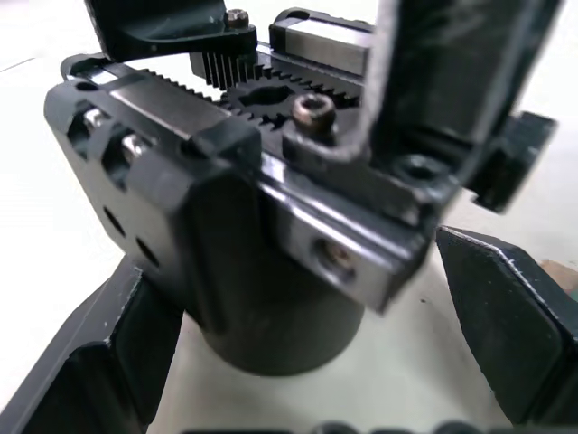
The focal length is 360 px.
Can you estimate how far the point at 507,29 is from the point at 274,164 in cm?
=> I get 3.5cm.
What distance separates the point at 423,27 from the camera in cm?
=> Estimated at 4.1cm.
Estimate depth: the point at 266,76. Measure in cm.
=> I'd estimate 7.1cm.
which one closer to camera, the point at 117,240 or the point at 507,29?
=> The point at 507,29 is the nearer one.
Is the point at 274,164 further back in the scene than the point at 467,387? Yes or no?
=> no
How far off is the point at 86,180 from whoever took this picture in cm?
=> 6.6cm, roughly.
